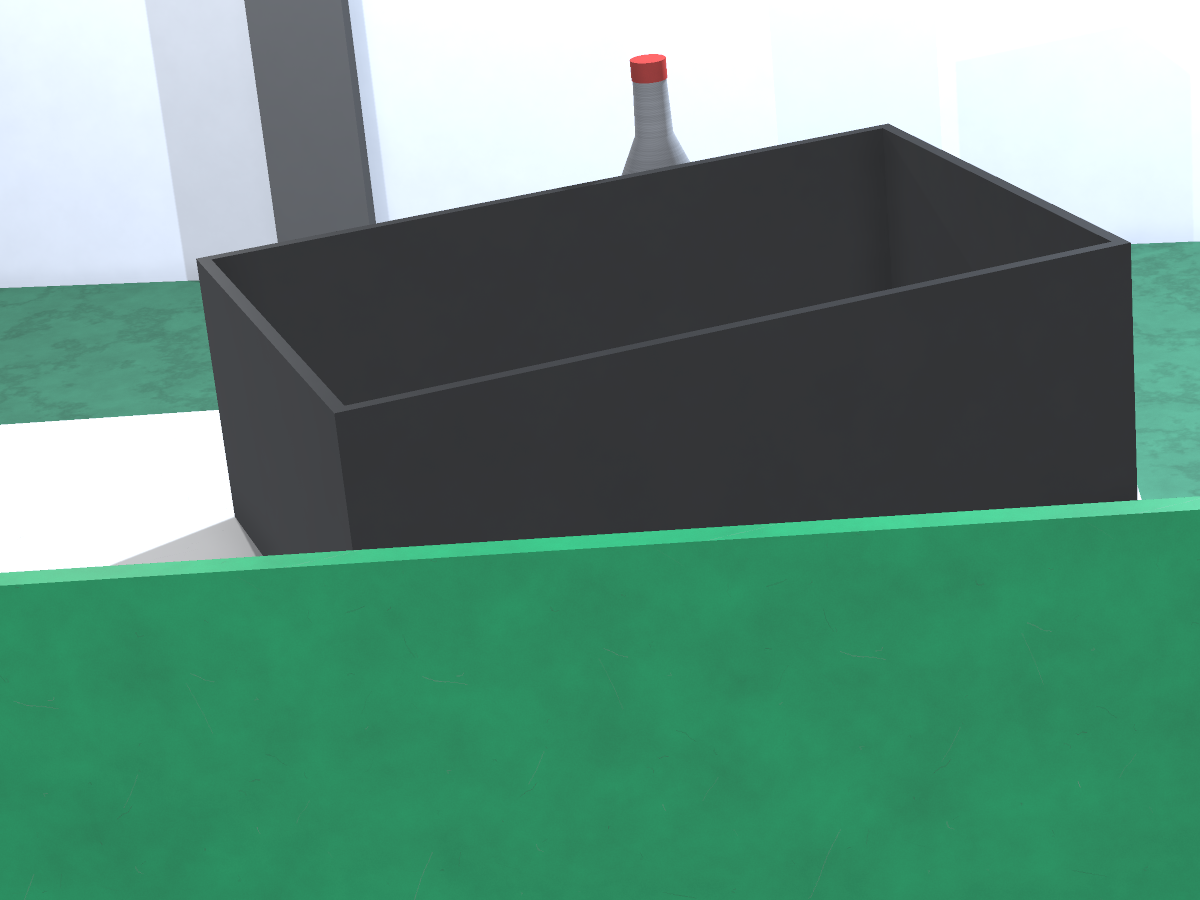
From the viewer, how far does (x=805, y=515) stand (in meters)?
2.082

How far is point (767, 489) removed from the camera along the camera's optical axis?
2.065 metres

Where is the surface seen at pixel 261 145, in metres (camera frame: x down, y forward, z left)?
(-0.507, 4.860, 0.564)

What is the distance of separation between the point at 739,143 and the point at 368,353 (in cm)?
245.4

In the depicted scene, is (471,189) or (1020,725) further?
(471,189)

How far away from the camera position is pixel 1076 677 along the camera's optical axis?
1768 mm

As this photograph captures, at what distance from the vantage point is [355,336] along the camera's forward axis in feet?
7.675

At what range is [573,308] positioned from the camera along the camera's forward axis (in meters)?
2.400

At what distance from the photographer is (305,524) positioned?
2.098 metres

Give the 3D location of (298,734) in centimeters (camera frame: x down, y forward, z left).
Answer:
(17.7, 181.0, 18.7)

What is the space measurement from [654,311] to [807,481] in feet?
1.286

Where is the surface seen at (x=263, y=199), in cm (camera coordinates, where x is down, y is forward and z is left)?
(-42.1, 489.6, 56.5)

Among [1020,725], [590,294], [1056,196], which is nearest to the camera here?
[1020,725]

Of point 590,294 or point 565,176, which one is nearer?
point 590,294

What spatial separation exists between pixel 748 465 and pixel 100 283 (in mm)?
3115

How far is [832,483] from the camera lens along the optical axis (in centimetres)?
208.2

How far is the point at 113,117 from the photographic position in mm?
4883

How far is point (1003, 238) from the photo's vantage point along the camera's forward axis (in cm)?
227.7

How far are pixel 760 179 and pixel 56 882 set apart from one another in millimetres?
893

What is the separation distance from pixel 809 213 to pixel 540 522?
550 millimetres

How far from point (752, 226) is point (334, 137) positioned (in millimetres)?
2411

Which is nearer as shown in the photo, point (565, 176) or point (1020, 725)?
point (1020, 725)

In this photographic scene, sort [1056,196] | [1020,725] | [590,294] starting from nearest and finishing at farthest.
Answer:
[1020,725] < [590,294] < [1056,196]
